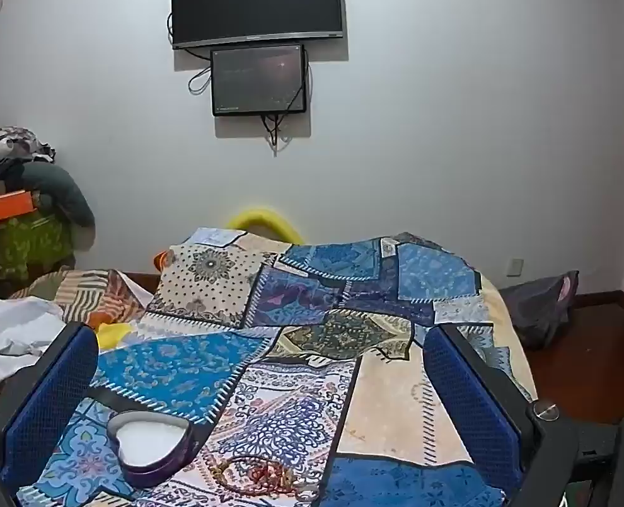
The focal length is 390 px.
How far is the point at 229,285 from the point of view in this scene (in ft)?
2.77

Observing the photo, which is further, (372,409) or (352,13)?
(352,13)

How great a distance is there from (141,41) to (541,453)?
190.9cm

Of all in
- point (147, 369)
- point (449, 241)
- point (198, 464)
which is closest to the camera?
point (198, 464)

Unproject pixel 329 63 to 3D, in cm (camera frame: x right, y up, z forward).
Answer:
(9.3, 78.4, 148.5)

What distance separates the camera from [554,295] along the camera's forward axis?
1471 mm

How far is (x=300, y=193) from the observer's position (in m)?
1.68

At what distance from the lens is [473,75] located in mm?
1463

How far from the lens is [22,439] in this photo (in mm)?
63

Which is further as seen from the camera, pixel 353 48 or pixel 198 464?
pixel 353 48

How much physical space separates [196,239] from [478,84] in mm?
1344

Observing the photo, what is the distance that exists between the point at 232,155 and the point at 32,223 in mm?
982

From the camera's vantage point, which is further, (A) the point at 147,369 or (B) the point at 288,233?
(B) the point at 288,233

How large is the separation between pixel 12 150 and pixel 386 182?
173.3cm

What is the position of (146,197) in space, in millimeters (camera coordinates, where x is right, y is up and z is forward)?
(-780, 260, 1715)

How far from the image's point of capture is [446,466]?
1.099 ft

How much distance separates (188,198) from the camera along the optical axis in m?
1.71

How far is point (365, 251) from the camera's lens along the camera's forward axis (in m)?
1.05

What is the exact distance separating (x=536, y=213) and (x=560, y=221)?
0.16m

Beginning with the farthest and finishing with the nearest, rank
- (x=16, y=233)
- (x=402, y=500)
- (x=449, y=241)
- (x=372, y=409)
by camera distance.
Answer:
1. (x=449, y=241)
2. (x=16, y=233)
3. (x=372, y=409)
4. (x=402, y=500)

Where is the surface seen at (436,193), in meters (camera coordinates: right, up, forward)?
(0.555, 0.256, 1.649)

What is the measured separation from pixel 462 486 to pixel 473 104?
5.184ft

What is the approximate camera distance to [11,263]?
1346 mm
